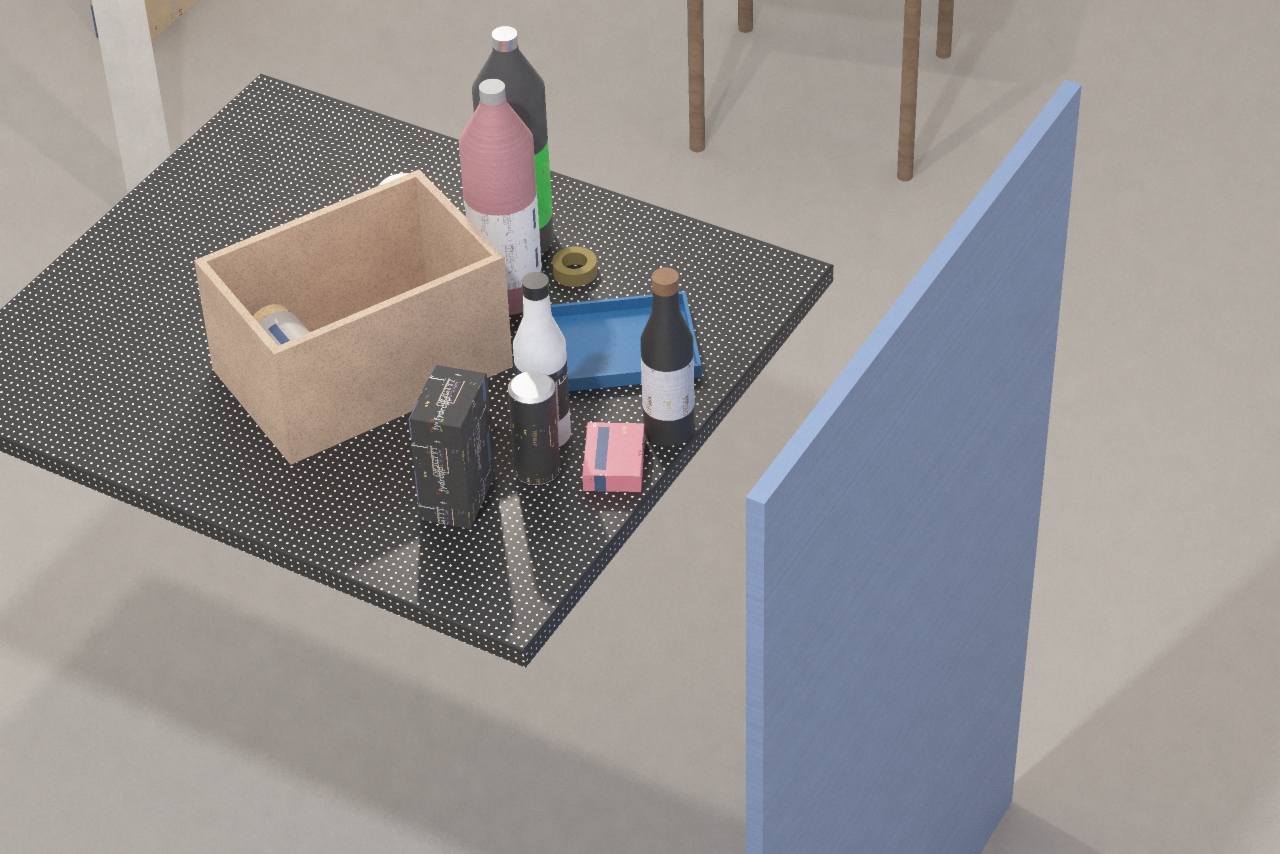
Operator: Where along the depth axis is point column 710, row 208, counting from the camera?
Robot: 5.04 m
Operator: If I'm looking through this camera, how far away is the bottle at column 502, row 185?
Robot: 3.36 m
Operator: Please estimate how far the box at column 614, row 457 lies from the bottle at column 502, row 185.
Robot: 0.36 m
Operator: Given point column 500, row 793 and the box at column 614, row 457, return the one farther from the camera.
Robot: point column 500, row 793
